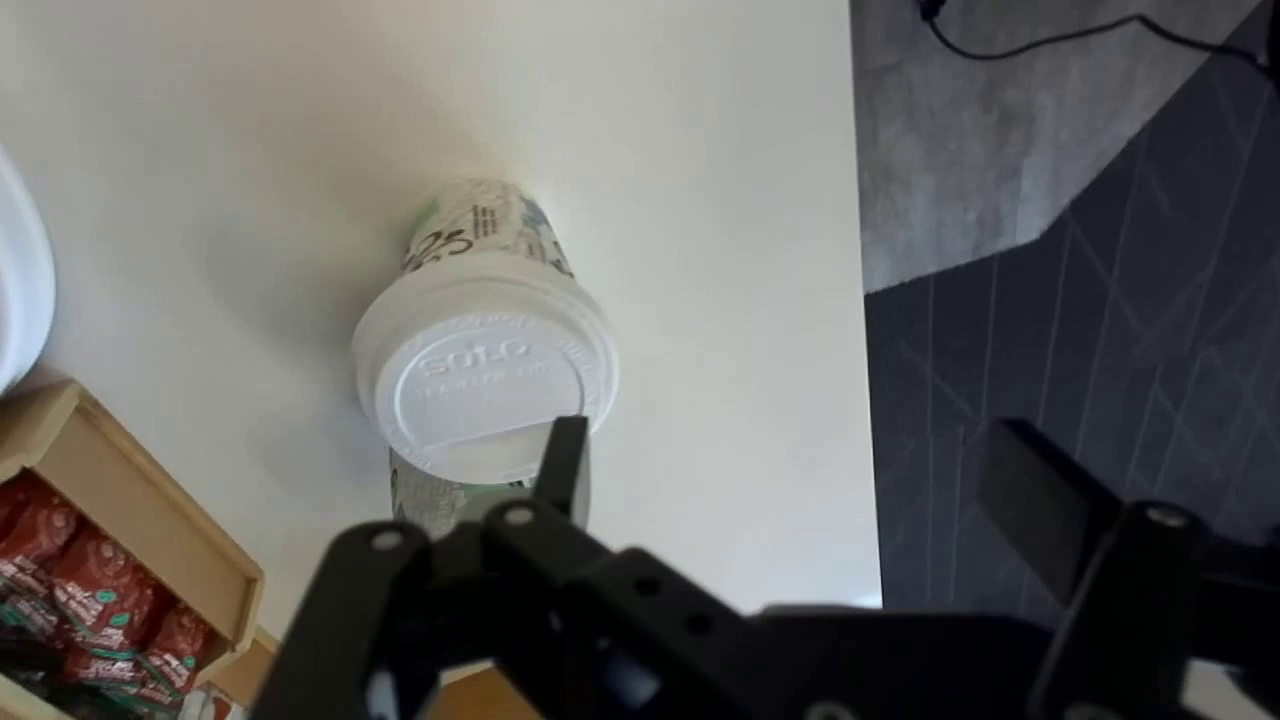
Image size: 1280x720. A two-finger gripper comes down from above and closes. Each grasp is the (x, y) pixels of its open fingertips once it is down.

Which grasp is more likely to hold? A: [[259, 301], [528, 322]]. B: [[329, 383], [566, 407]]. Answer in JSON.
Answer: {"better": "B", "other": "finger_hits_object"}

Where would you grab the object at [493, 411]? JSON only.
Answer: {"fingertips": [[347, 292], [544, 425]]}

